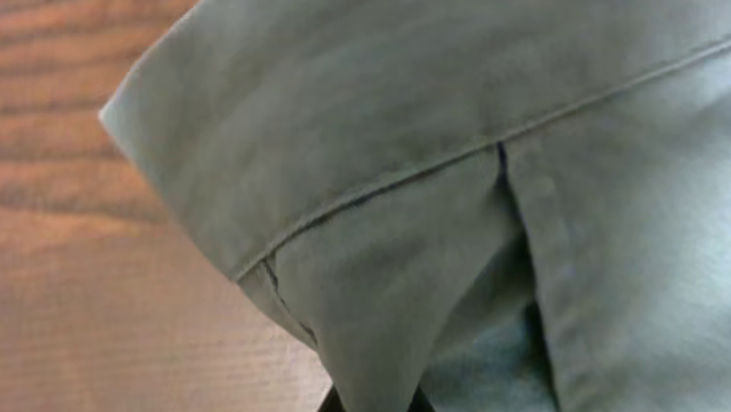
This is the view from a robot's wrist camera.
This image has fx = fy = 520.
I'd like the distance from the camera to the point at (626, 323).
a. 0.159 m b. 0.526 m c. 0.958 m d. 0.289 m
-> a
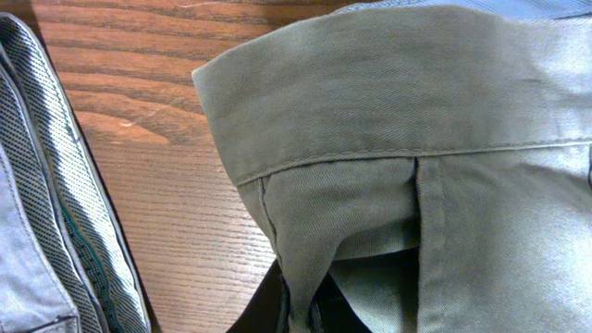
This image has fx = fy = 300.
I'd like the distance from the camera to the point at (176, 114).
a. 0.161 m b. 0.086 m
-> a
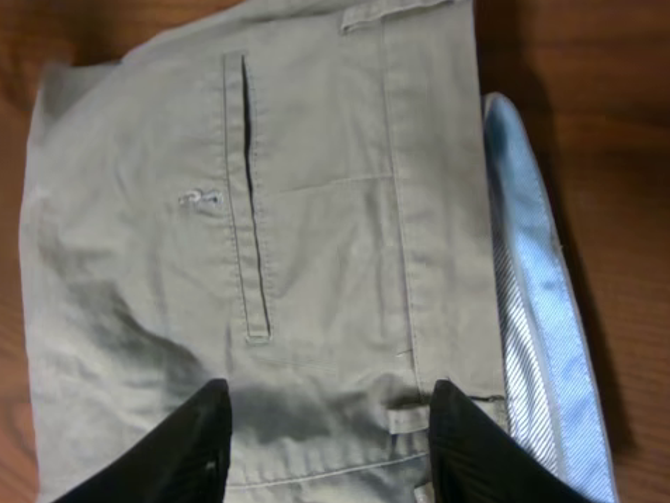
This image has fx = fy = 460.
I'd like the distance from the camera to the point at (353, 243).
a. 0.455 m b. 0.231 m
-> b
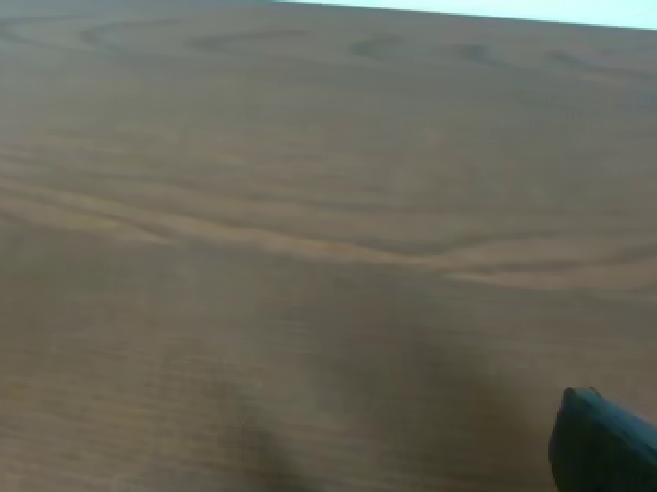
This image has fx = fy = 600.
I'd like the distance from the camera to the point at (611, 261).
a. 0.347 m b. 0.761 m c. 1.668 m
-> a
